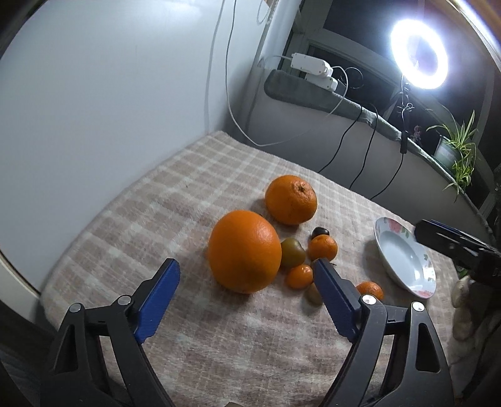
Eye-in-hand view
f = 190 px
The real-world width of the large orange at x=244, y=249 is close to 6.3 centimeters.
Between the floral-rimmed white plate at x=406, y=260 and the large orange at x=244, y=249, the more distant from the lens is the floral-rimmed white plate.
